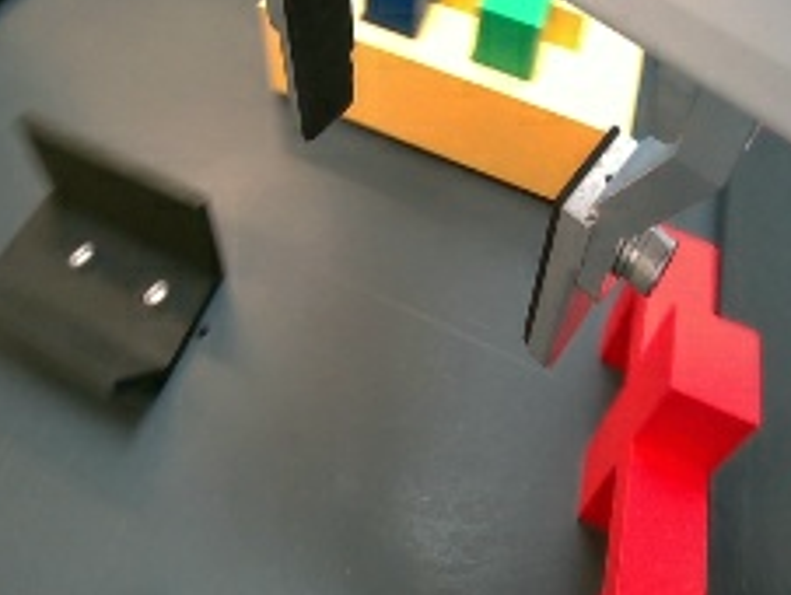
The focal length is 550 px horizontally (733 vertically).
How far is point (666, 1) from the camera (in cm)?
6.3
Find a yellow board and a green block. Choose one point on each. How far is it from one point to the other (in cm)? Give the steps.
Yellow board: pixel (428, 92), depth ~ 33.8 cm
Green block: pixel (512, 5), depth ~ 30.8 cm
Gap in the image plane ~ 5.4 cm
Depth gap = 33.8 - 30.8 = 3.0 cm
Straight-line distance = sqrt(gap in the image plane**2 + depth gap**2) = sqrt(5.4**2 + 3.0**2) = 6.2 cm
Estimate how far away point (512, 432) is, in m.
0.287
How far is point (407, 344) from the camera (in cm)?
30.6
